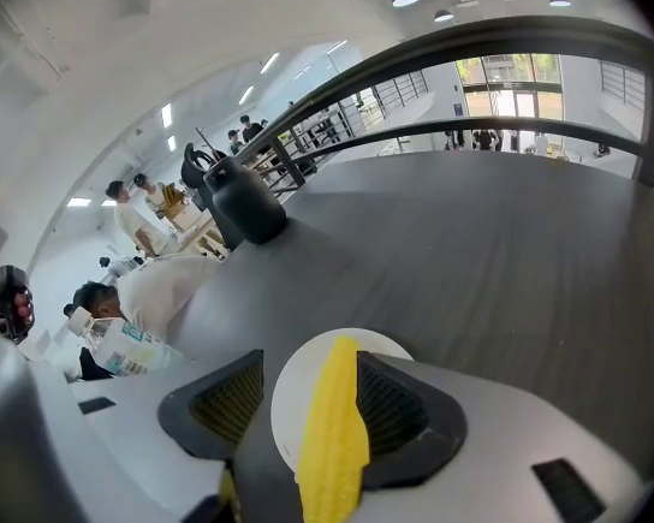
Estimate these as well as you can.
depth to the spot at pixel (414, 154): 37.1 centimeters
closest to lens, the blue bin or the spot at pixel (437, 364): Not in the image
